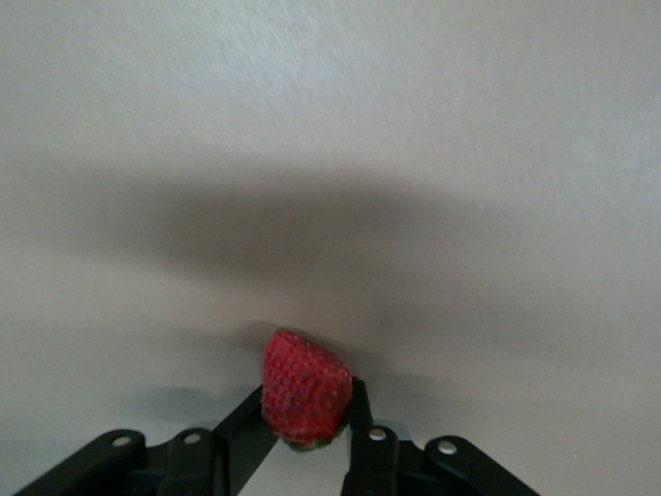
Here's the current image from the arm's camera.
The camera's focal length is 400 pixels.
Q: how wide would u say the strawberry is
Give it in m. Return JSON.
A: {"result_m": 0.030}
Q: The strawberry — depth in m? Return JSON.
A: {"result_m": 0.128}
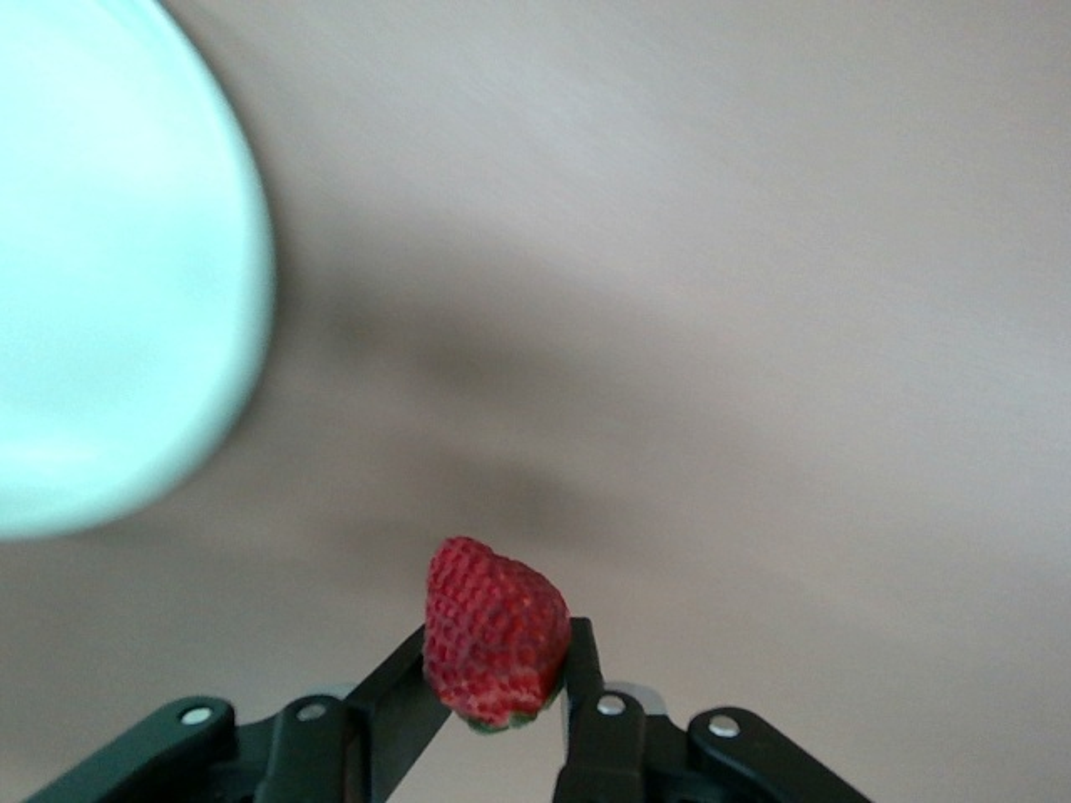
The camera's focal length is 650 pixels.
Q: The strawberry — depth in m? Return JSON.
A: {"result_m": 0.128}
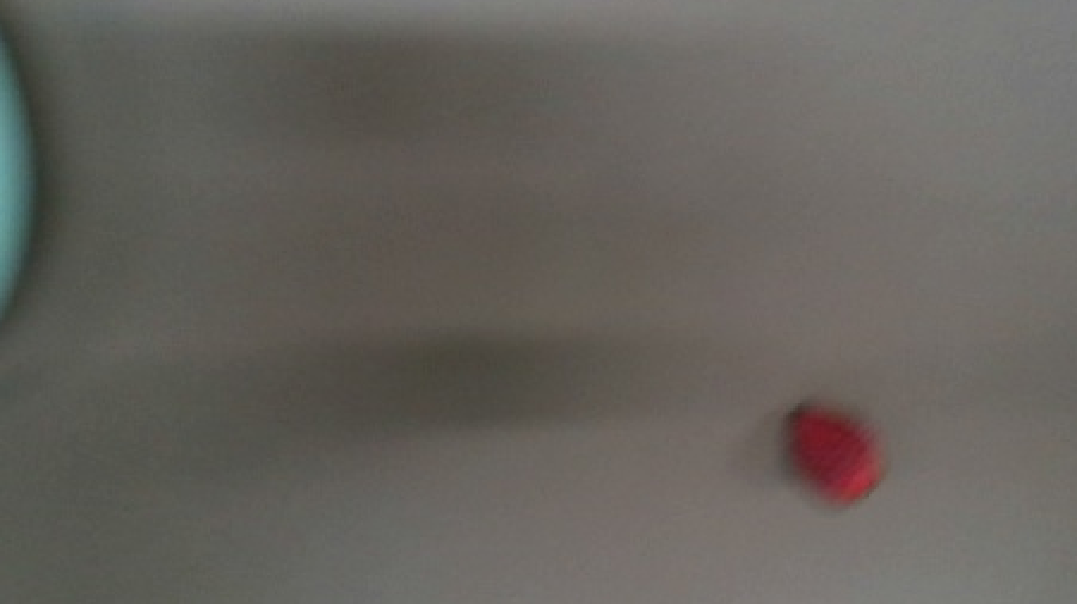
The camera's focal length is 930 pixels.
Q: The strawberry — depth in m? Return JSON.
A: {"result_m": 0.338}
